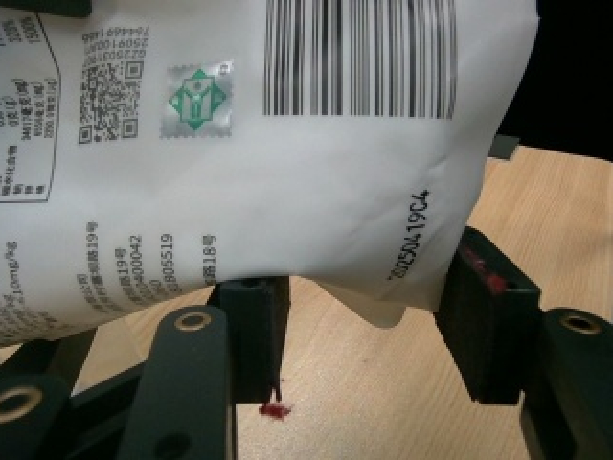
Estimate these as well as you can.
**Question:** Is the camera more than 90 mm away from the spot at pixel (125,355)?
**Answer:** Yes

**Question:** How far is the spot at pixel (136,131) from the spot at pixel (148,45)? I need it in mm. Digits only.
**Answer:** 16

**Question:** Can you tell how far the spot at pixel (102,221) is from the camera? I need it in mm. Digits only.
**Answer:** 92

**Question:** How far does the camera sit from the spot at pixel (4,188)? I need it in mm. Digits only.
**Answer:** 93

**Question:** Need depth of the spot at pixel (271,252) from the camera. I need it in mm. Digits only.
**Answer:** 77

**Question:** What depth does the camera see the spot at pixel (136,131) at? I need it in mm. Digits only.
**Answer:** 80

